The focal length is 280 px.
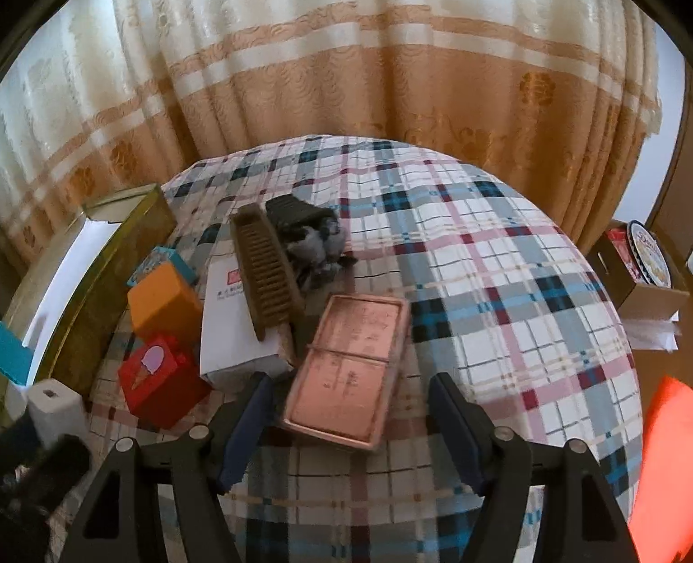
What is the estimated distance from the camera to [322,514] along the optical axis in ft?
0.276

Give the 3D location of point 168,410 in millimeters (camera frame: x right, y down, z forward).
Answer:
(-93, 65, 110)

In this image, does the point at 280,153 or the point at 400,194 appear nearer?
the point at 400,194

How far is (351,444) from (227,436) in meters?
0.047

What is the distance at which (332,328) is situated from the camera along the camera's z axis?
0.127 meters

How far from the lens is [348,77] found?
0.285m

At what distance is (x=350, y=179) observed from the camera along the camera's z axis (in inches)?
9.44

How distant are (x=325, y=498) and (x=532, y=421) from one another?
0.097 meters

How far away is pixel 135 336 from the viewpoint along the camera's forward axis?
16.2 centimetres

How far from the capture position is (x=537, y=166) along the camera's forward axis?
449 mm

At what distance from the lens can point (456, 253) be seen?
165mm

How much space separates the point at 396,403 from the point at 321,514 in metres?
0.061

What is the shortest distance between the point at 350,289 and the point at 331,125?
0.294m

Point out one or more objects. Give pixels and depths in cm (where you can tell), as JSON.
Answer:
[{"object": "pink rectangular tin", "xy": [351, 363], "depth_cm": 11.4}, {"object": "orange cube", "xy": [162, 304], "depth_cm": 12.3}, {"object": "red ice-cream block", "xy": [157, 381], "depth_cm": 10.2}, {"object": "brown comb-like bar", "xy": [265, 272], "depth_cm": 12.8}, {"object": "round tin", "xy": [639, 272]}, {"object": "white carton", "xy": [237, 327], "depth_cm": 12.3}]

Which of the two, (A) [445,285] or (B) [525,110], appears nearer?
(A) [445,285]

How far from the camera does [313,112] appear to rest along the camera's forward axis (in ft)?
1.131

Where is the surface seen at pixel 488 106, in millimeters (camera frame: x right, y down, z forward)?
(245, -312, 368)
